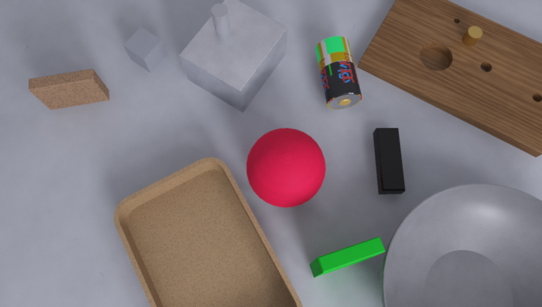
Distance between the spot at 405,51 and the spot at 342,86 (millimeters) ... 87 mm
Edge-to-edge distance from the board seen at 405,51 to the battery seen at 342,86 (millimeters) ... 9 mm
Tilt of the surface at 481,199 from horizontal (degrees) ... 54°
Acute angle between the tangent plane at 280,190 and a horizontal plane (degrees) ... 50°
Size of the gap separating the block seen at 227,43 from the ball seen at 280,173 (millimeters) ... 43 mm
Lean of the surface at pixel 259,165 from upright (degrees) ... 47°
